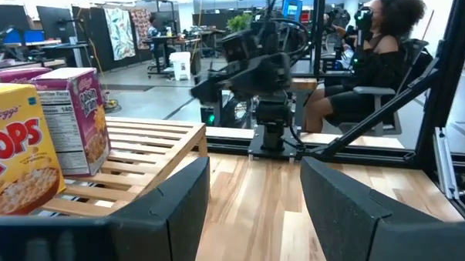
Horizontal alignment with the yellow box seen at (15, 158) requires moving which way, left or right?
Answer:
Left
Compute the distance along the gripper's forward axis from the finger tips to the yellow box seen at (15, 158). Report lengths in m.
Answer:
0.11 meters
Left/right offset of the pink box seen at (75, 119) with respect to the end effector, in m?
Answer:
0.19 meters to the left
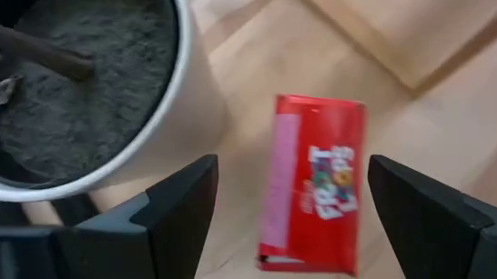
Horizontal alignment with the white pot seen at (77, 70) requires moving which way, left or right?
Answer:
Left
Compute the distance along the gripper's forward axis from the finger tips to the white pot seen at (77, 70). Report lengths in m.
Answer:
0.03 meters
